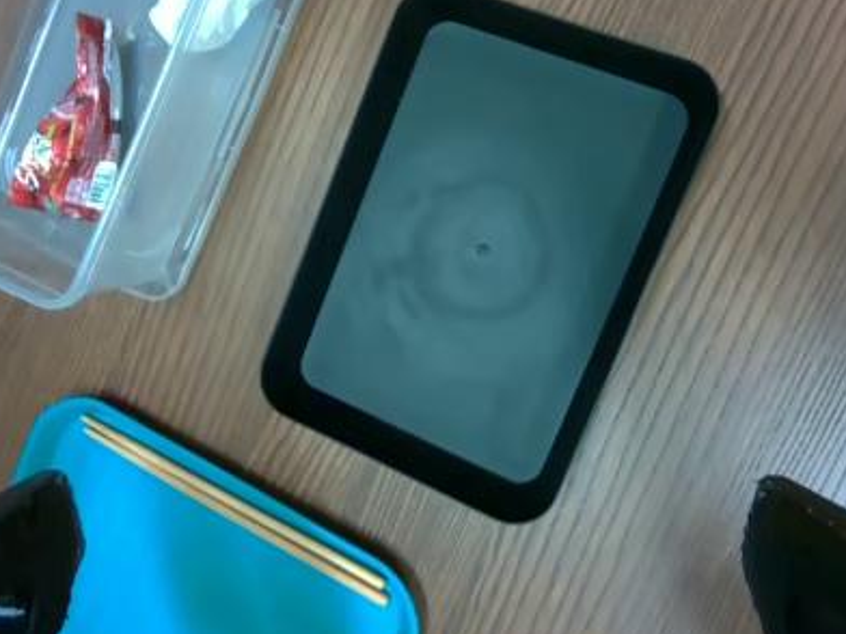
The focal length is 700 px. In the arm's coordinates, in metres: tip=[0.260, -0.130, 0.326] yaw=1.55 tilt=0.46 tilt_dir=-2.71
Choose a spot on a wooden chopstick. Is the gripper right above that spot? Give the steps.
Wooden chopstick: pixel (292, 540)
Going straight down, the gripper lands at: (527, 306)
Gap right in the picture ≈ -0.149 m
Gap up in the picture ≈ -0.157 m
Picture right, in the arm's axes = (cos(yaw), sin(yaw)) = (cos(1.55), sin(1.55)) = (0.021, 1.000)
Picture up, in the arm's axes = (-sin(yaw), cos(yaw)) = (-1.000, 0.021)
Move = gap right × picture right + gap up × picture up = -0.149 × (0.021, 1.000) + (-0.157) × (-1.000, 0.021) = (0.154, -0.152) m
Target = tip + move = (0.260, -0.130) + (0.154, -0.152) = (0.414, -0.282) m
Length of the move = √(0.154² + (-0.152)²) = 0.216 m
Lined up (within 0.02 m)? 0.216 ≥ 0.02, so no
